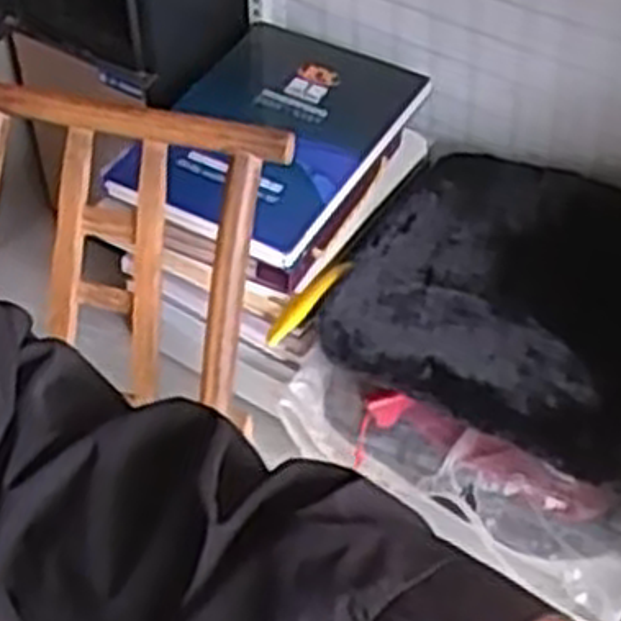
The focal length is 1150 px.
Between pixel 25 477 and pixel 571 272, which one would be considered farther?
pixel 571 272

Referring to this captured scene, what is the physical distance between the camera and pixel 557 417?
145.8cm

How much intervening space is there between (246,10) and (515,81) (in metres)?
0.449

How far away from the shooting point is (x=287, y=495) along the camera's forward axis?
0.352 m

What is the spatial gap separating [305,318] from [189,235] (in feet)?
0.660

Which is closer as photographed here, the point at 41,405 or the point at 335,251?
the point at 41,405

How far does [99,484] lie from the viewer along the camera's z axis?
387 millimetres

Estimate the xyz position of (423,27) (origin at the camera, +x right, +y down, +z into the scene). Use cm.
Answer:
(17.6, -44.5, 178.9)

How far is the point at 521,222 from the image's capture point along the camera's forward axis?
5.514ft

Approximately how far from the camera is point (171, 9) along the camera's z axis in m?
1.740

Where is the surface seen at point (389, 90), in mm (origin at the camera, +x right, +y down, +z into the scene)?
(120, -337, 1752)

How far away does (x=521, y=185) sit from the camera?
5.573 ft

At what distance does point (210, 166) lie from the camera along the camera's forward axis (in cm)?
163.1

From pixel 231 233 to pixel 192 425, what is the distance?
3.203ft

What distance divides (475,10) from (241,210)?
573 mm

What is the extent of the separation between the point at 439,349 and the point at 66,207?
0.523 meters

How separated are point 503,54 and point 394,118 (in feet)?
0.651

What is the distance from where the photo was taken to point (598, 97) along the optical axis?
5.514 feet

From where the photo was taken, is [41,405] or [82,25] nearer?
[41,405]

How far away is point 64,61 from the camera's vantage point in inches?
73.18

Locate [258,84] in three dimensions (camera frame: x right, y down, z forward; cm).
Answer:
(-8.2, -35.0, 175.5)
